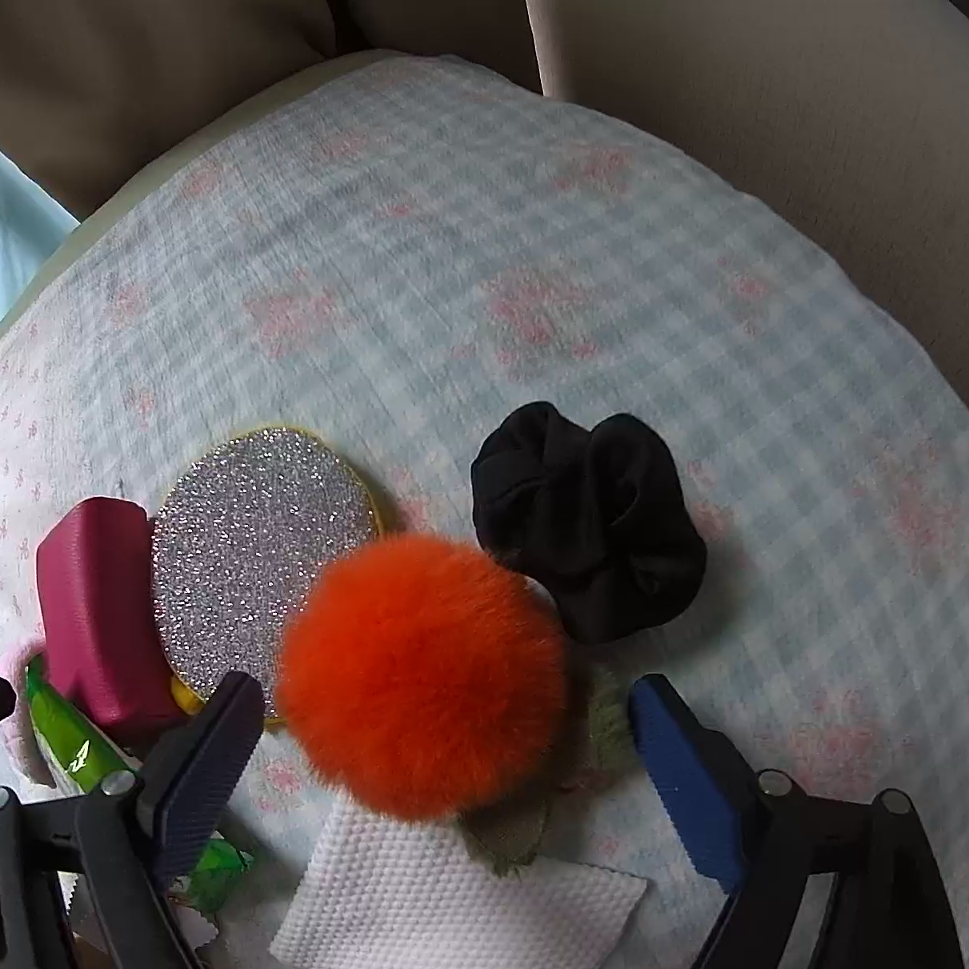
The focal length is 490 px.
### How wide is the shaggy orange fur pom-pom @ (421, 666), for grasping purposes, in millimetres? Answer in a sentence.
From the image, the width of the shaggy orange fur pom-pom @ (421, 666) is estimated at 70 mm.

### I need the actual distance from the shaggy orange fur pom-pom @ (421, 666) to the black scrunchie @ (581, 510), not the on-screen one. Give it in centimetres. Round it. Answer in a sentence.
The shaggy orange fur pom-pom @ (421, 666) and the black scrunchie @ (581, 510) are 5 cm apart.

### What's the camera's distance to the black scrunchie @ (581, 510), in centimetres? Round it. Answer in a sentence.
From the lens, the black scrunchie @ (581, 510) is about 12 cm away.

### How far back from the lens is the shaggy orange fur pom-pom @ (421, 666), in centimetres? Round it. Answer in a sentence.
The shaggy orange fur pom-pom @ (421, 666) is at a depth of 10 cm.

